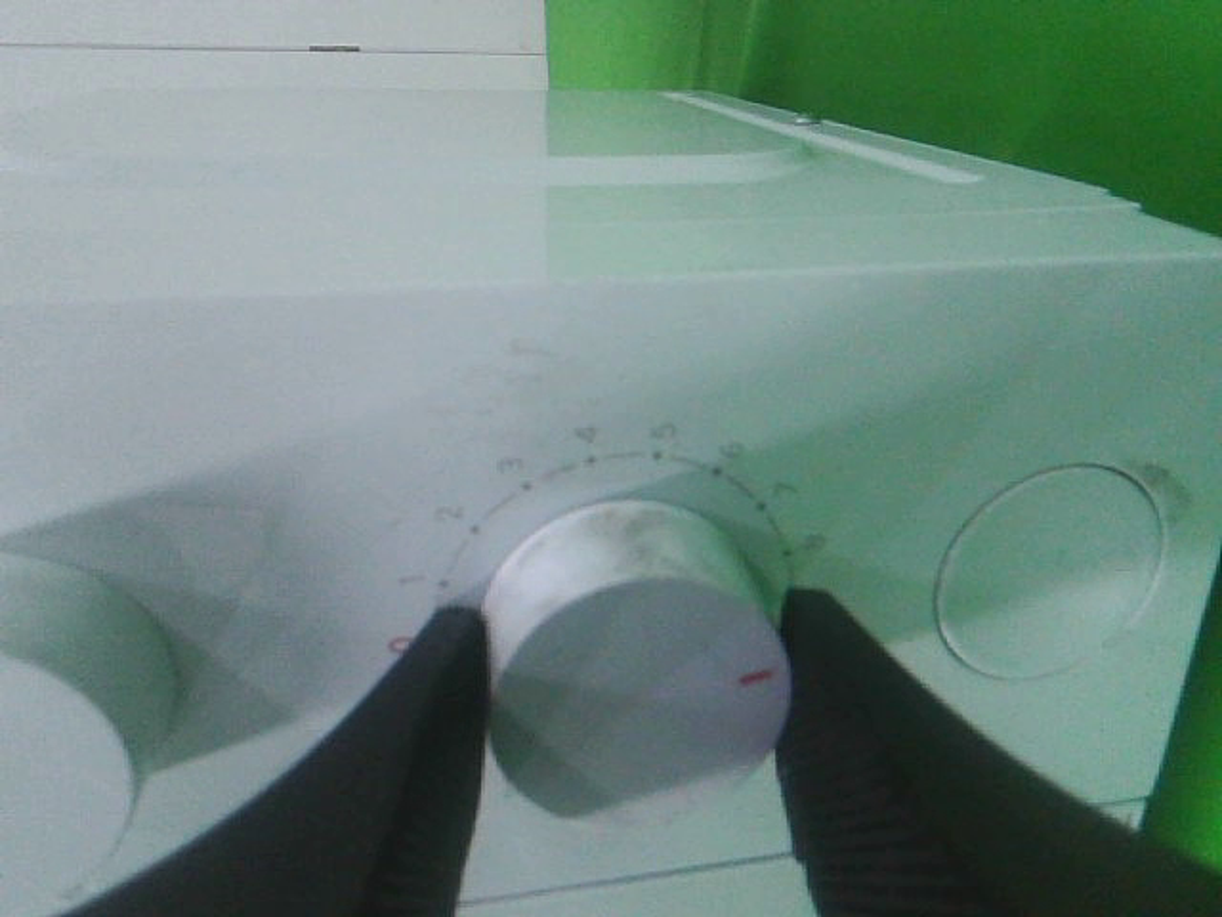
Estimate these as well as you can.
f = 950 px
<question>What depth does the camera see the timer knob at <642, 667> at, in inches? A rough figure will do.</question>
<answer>4 in, roughly.</answer>
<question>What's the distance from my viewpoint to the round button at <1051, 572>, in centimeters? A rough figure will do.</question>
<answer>About 14 cm.</answer>
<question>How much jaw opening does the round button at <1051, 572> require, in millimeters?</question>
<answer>34 mm wide.</answer>
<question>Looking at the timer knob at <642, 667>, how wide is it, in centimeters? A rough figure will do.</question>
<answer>Just about 3 cm.</answer>
